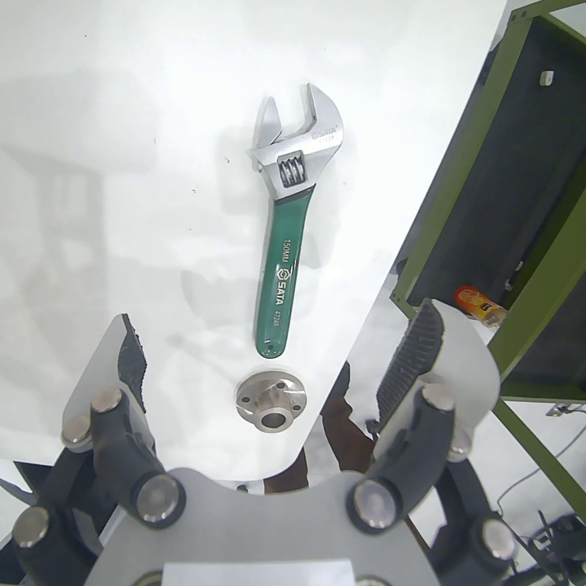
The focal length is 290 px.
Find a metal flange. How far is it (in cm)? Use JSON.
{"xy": [269, 402], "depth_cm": 20.6}
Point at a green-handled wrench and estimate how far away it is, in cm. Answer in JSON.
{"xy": [287, 238], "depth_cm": 15.3}
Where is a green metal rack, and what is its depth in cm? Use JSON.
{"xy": [559, 210], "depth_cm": 68.4}
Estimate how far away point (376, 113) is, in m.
0.132
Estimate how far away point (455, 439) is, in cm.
7.6
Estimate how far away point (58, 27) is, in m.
0.106
